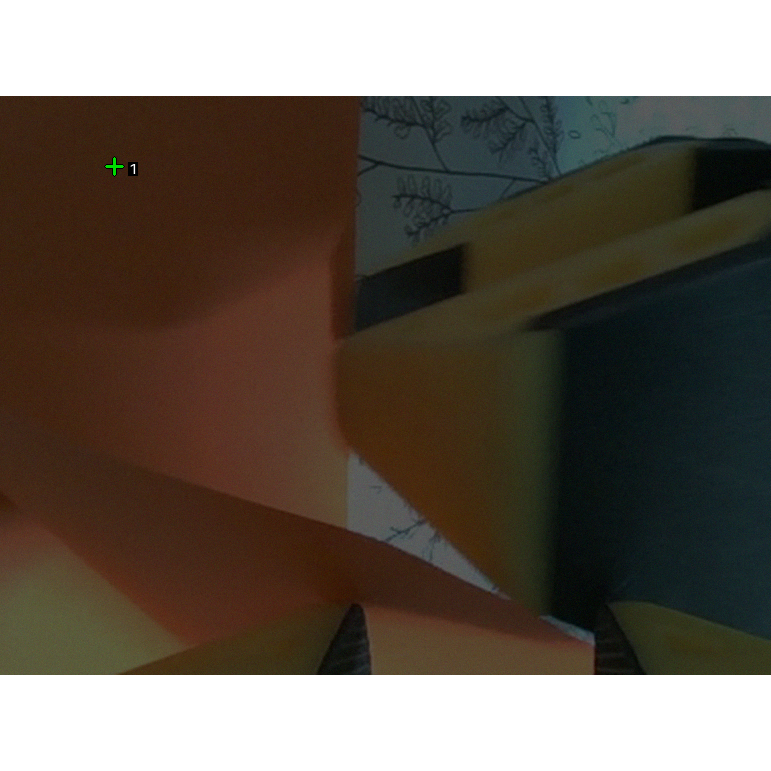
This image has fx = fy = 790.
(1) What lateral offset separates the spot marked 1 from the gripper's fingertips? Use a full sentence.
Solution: Seen from the wrist camera, the spot marked 1 is offset from the fingertips by 47 millimetres to the left.
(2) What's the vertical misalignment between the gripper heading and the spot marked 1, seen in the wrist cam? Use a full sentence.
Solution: Viewed through the wrist-mounted camera, the spot marked 1 is displaced vertically from the gripper's boresight by 49 millimetres up.
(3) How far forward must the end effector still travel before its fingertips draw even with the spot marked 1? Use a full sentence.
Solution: Along the tool axis, the spot marked 1 sits beyond the tool tip by 31 millimetres.
